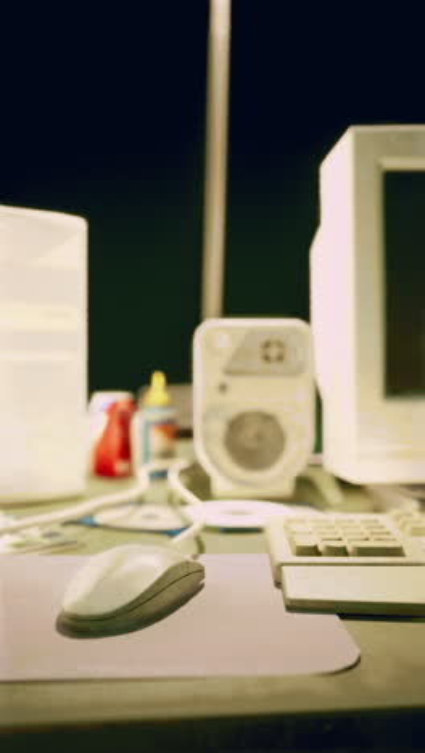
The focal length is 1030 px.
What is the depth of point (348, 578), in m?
0.72
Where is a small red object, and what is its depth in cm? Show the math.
Location: (115, 441)
Endpoints: (108, 475), (123, 399)
Size in the image = √((123 − 108)² + (475 − 399)²) = 77 px
Physical size ≈ 8.9 cm
Distance = focal length × physical size ÷ size in the image = 1030 × 8.9 ÷ 77 = 119.1 cm
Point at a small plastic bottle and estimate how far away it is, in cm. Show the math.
Location: (155, 425)
Endpoints: (153, 477), (158, 372)
Size in the image = √((158 − 153)² + (477 − 372)²) = 105 px
Physical size ≈ 11.7 cm
Distance = focal length × physical size ÷ size in the image = 1030 × 11.7 ÷ 105 = 114.8 cm
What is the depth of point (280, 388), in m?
1.05
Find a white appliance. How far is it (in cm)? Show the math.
Location: (253, 404)
Endpoints: (251, 319), (255, 496)
Size in the image = √((255 − 251)² + (496 − 319)²) = 177 px
Physical size ≈ 18.1 cm
Distance = focal length × physical size ÷ size in the image = 1030 × 18.1 ÷ 177 = 105.3 cm
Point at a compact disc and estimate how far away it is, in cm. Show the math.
Location: (240, 512)
Endpoints: (185, 514), (313, 510)
Size in the image = √((313 − 185)² + (514 − 510)²) = 128 px
Physical size ≈ 11.9 cm
Distance = focal length × physical size ÷ size in the image = 1030 × 11.9 ÷ 128 = 95.8 cm
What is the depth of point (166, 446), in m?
1.16
